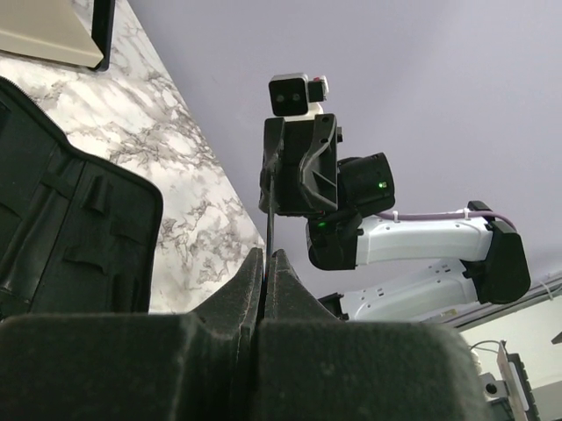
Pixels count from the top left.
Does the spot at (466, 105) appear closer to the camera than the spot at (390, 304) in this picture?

no

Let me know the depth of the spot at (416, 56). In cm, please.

70.8cm

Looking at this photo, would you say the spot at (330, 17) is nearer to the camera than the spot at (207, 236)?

no

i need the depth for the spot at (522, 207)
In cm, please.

75.4cm

